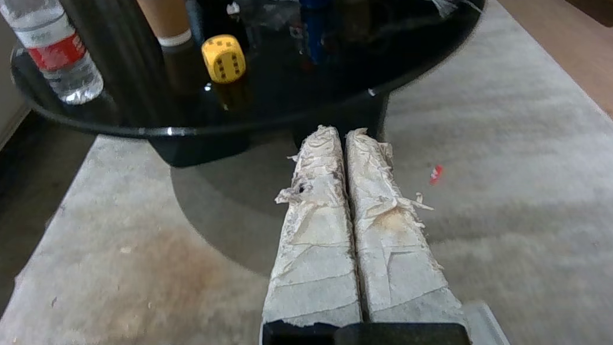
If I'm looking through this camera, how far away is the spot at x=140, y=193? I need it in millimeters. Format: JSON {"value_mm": 1024}
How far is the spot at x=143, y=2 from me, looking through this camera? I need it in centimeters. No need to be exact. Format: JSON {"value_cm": 60}
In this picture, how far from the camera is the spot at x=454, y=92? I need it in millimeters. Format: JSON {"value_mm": 1161}
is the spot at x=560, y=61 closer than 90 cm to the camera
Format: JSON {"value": false}
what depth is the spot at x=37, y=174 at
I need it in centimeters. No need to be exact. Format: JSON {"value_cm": 113}
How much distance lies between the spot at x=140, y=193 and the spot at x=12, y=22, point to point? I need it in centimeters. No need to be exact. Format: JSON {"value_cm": 61}
